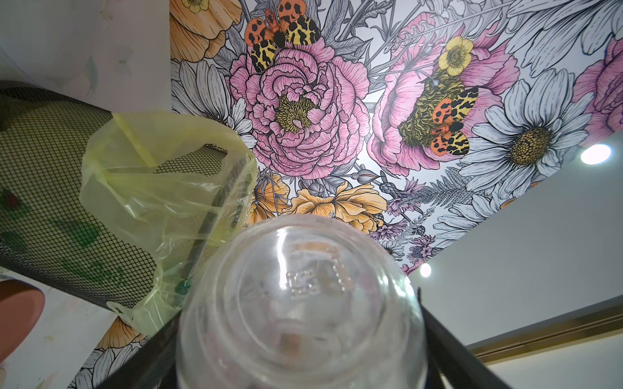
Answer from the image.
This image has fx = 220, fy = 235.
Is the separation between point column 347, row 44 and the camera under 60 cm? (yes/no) Yes
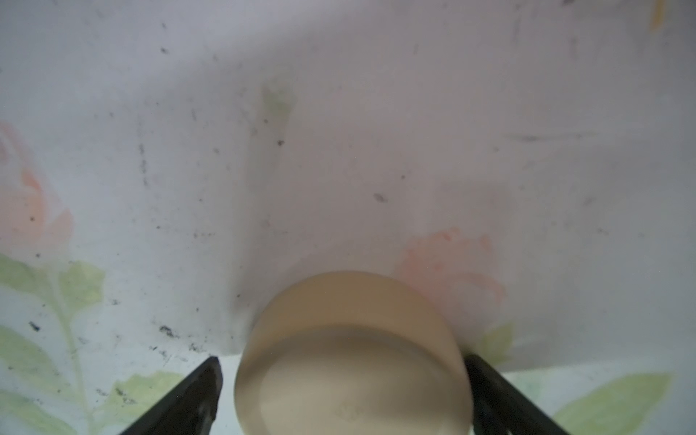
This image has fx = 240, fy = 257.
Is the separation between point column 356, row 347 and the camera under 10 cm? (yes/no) Yes
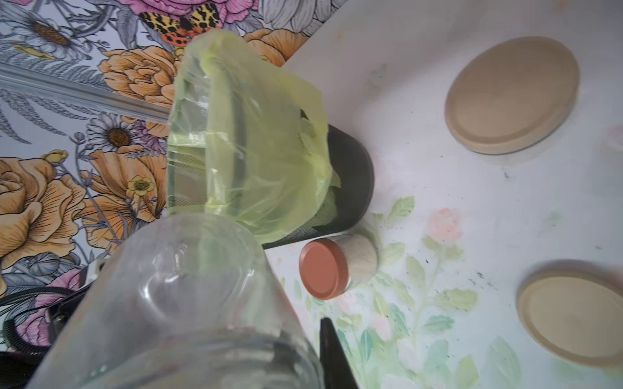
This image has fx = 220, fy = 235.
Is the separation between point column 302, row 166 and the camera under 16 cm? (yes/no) No
